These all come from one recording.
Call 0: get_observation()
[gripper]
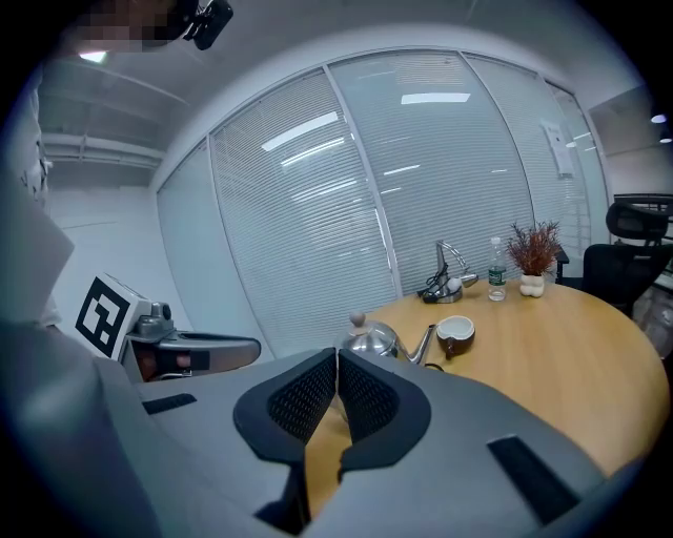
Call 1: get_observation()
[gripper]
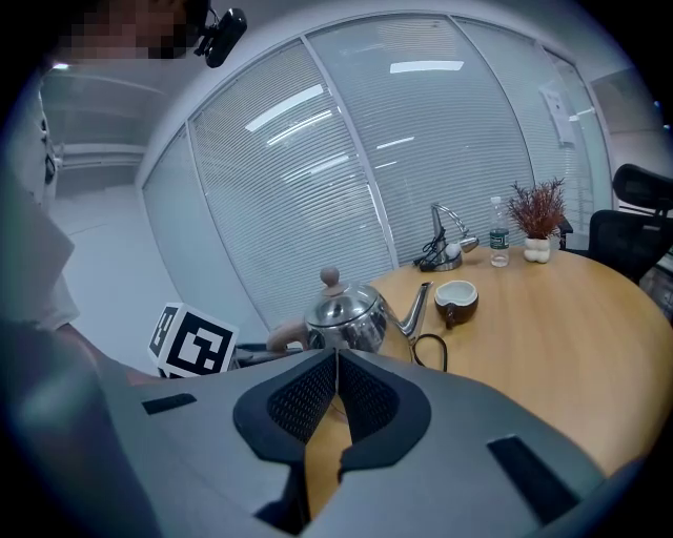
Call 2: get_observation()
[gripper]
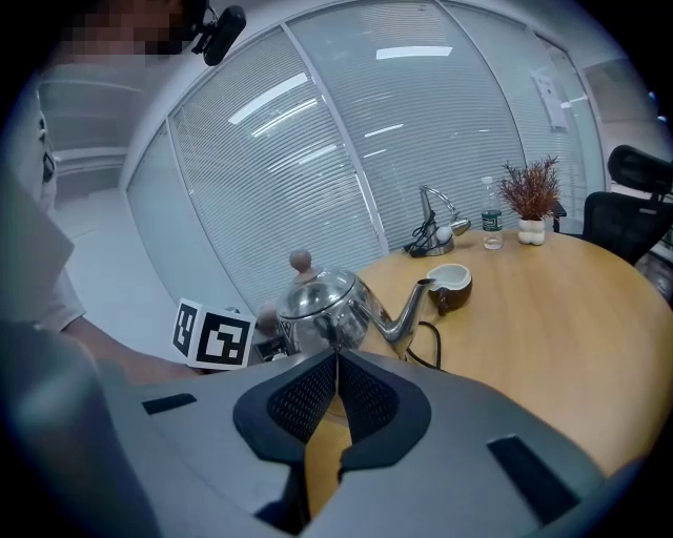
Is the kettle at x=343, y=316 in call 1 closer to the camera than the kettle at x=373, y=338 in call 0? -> yes
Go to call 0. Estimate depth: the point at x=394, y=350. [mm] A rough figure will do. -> 205 mm
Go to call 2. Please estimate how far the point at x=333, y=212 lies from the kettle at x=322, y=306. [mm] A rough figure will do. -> 732 mm
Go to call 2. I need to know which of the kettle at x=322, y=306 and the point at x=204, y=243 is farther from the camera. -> the point at x=204, y=243
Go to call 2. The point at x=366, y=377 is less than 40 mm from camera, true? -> no
